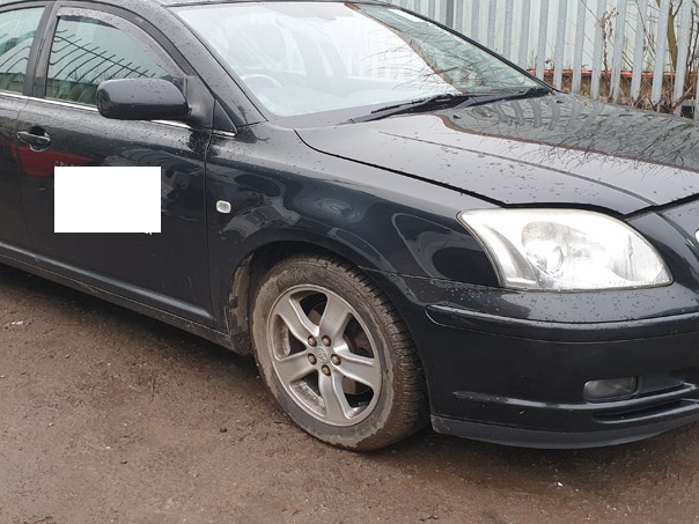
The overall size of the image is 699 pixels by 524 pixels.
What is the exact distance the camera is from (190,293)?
10.2 feet

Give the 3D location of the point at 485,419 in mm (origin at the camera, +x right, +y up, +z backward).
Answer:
(389, -449, -2389)

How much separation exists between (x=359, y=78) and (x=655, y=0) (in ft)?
15.2

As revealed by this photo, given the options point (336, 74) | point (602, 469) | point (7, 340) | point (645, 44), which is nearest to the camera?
point (602, 469)

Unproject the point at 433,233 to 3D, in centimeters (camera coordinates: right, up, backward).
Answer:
(24, 8, -232)

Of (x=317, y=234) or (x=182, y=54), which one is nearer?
(x=317, y=234)

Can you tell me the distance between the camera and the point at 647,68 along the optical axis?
6.53 metres

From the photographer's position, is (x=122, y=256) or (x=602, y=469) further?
(x=122, y=256)

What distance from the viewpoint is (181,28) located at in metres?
3.09

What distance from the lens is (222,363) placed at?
3.51m

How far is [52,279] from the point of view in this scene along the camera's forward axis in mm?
3756

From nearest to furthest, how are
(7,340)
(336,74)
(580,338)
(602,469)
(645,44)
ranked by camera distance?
(580,338)
(602,469)
(336,74)
(7,340)
(645,44)

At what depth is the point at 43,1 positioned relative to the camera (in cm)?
376

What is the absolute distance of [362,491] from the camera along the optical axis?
2.56 meters

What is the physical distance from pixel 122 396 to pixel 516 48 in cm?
571

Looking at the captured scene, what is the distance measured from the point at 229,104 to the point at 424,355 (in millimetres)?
1145

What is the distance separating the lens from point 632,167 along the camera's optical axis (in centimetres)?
249

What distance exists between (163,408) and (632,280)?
1768 mm

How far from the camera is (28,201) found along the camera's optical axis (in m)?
3.62

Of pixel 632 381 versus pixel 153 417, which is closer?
pixel 632 381

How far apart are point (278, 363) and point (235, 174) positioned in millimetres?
671

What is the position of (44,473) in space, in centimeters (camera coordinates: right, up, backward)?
(-98, -68, -269)

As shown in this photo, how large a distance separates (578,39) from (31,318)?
14.6 feet
